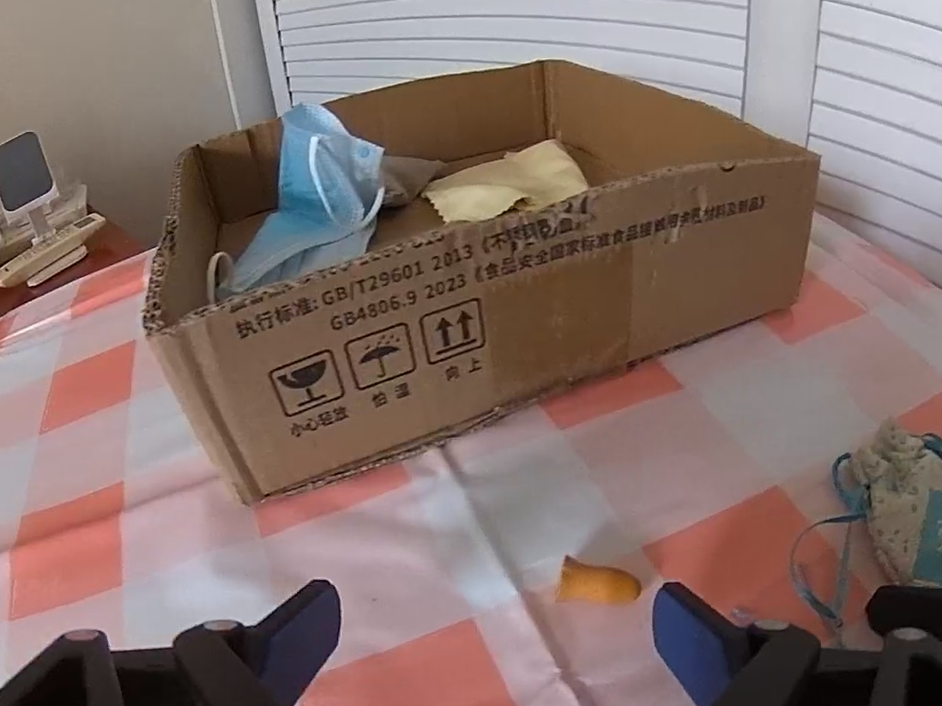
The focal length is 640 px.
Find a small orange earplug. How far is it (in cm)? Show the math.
Position in the image: (594, 582)
Edge pixels: (558, 577), (640, 596)
Size in the image = sqrt((640 - 558)^2 + (596 - 577)^2) = 84 px
Real size ≈ 2.4 cm
Depth = focal length * real size / size in the image = 640 * 2.4 / 84 = 18.3 cm
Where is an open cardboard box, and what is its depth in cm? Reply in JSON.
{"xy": [505, 311], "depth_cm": 20.5}
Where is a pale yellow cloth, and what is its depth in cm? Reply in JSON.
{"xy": [505, 185], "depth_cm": 31.5}
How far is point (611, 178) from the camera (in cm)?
35.5
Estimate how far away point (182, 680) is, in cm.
8.5
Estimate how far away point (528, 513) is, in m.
0.205
